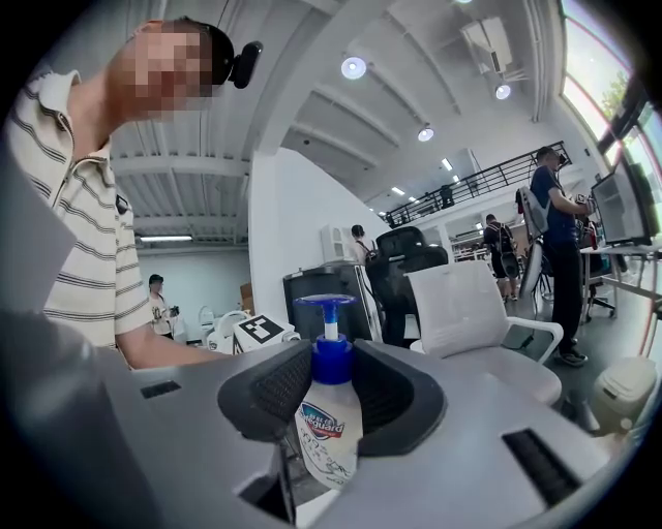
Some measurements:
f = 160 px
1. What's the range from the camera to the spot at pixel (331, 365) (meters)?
Approximately 0.093 m.
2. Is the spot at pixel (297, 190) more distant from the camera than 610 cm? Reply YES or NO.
NO.
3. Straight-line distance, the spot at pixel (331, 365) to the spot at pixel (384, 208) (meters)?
Approximately 7.287 m.
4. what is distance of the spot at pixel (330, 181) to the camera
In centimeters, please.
Approximately 314.3 cm.
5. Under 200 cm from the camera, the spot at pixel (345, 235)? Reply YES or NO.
NO.
